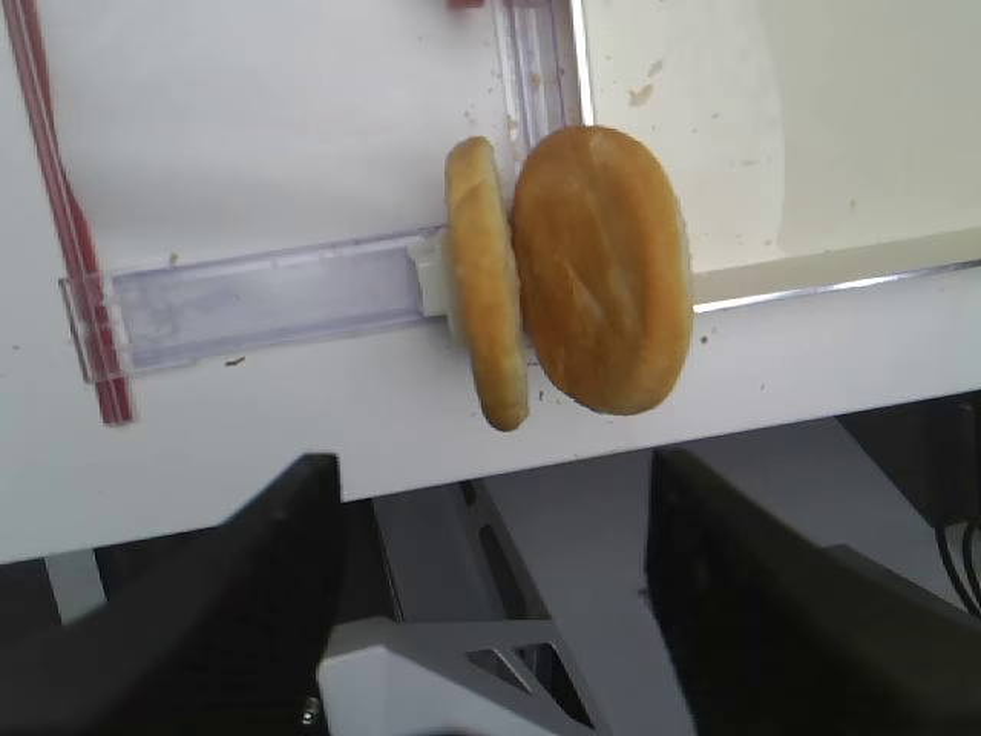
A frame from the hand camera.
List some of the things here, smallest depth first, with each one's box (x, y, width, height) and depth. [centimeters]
- brown bread bun: [513, 127, 180, 287], 21.9 cm
- red plastic strip: [3, 0, 132, 425], 26.1 cm
- clear plastic box: [61, 0, 523, 382], 27.6 cm

